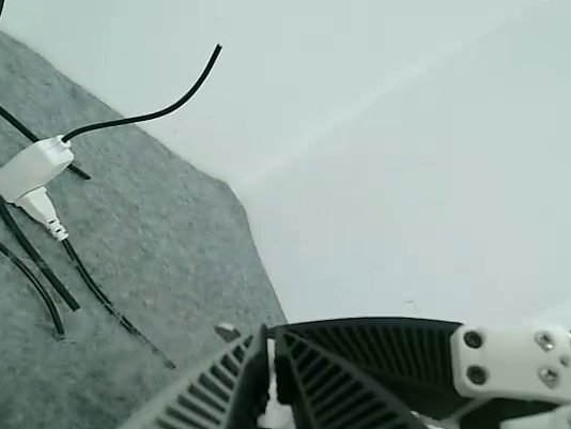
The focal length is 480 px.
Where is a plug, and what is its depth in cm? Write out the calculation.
Pixel: (42, 161)
Edge pixels: (1, 194), (64, 142)
Span in pixels = √((64 - 1)² + (194 - 142)²) = 82 px
Real span ≈ 5.3 cm
Distance = focal length · real span / span in pixels = 480 · 5.3 / 82 = 31.0 cm
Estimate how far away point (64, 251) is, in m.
0.349
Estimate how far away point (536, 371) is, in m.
0.141
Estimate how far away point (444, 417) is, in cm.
15.2
